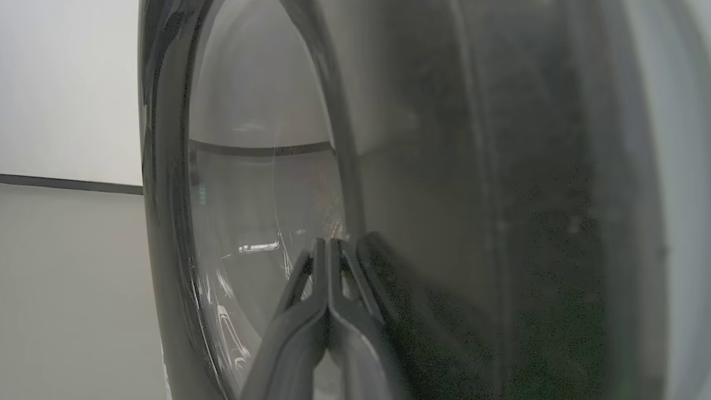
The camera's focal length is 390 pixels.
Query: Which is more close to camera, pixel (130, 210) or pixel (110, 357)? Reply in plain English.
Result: Between pixel (110, 357) and pixel (130, 210), the nearer to the camera turns out to be pixel (110, 357).
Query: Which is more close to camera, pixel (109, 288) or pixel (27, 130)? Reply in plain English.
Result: Between pixel (27, 130) and pixel (109, 288), the nearer to the camera turns out to be pixel (109, 288).
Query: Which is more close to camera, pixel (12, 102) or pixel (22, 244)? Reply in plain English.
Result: Between pixel (22, 244) and pixel (12, 102), the nearer to the camera turns out to be pixel (22, 244).
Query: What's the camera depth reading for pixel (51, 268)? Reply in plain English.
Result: Pixel (51, 268) has a depth from the camera of 85.8 centimetres.
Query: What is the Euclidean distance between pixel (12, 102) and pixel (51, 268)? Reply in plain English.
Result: Straight-line distance, pixel (12, 102) to pixel (51, 268): 62.0 centimetres.
